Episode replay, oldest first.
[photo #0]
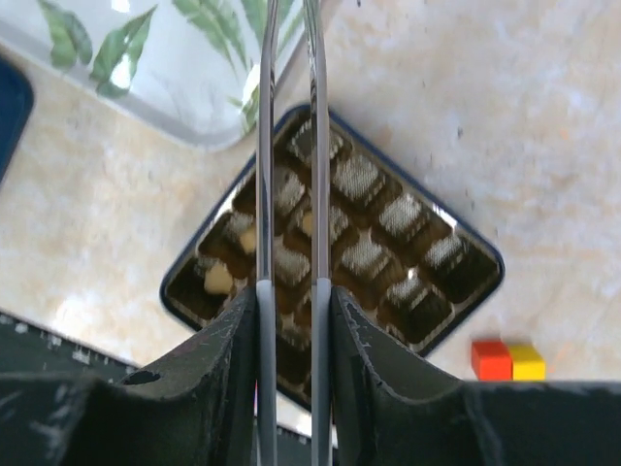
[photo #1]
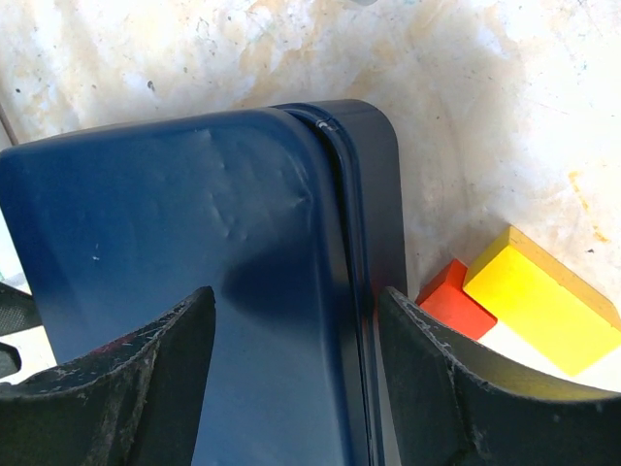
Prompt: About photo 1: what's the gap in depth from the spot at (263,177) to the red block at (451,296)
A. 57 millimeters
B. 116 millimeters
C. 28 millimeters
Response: C

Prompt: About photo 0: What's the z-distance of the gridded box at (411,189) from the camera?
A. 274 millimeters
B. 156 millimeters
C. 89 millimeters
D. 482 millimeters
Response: A

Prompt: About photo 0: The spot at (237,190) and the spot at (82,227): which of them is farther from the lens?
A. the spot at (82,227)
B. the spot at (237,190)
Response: A

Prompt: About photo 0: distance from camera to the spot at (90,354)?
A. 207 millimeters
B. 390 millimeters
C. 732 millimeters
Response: B

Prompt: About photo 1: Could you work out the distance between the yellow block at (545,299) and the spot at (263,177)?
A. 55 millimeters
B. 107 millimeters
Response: B

